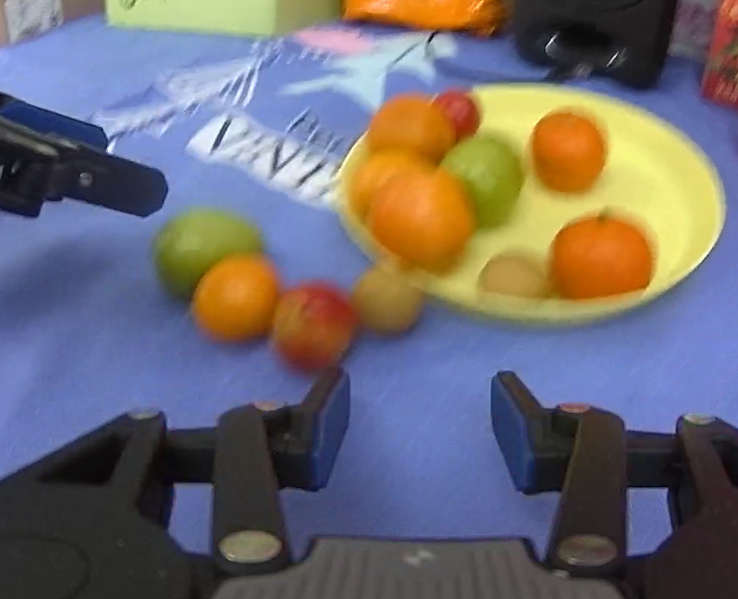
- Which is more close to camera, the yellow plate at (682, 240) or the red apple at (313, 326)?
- the red apple
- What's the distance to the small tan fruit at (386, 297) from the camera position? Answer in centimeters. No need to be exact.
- 20 centimeters
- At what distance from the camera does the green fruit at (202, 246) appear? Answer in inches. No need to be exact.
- 9 inches
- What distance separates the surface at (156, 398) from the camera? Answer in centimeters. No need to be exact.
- 19 centimeters
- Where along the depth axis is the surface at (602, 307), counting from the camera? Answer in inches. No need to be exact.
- 8 inches
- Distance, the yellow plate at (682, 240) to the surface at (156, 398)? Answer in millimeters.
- 228 millimeters
